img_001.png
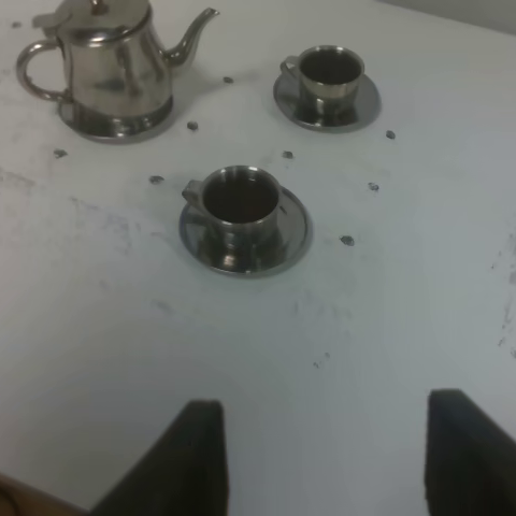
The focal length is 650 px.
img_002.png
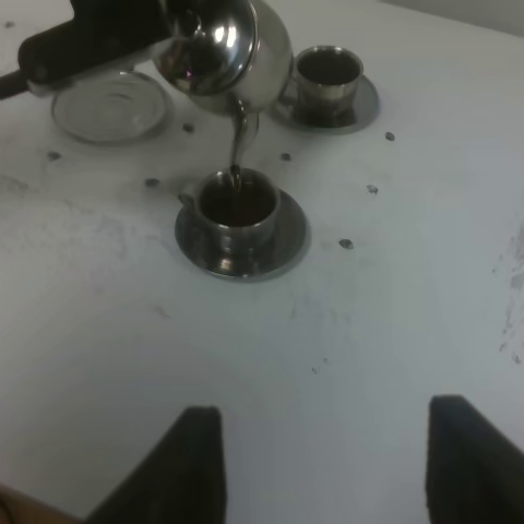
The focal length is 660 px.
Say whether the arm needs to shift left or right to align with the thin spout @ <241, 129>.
left
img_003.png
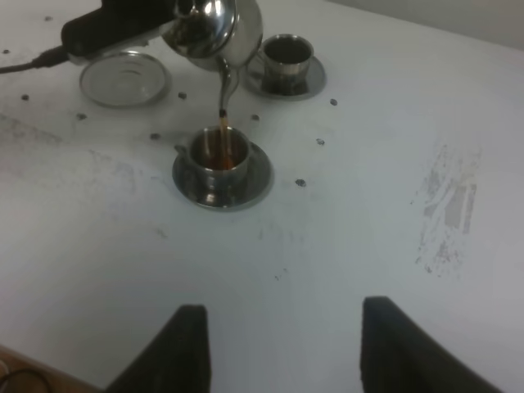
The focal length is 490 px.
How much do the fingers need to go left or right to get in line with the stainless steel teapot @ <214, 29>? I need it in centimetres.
4 cm to the left
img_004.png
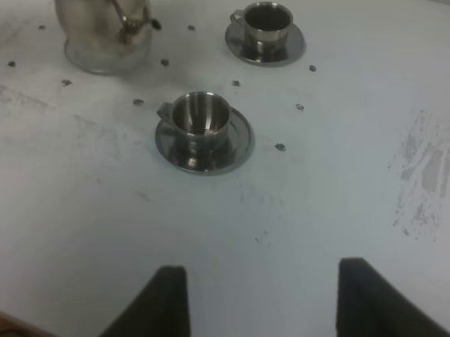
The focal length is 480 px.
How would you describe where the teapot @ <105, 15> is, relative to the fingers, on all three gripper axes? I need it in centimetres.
13 cm to the left / 3 cm up / 38 cm forward
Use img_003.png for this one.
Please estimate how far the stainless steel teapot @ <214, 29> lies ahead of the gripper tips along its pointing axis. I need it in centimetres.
28 cm
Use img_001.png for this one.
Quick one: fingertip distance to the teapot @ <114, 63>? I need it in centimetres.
44 cm
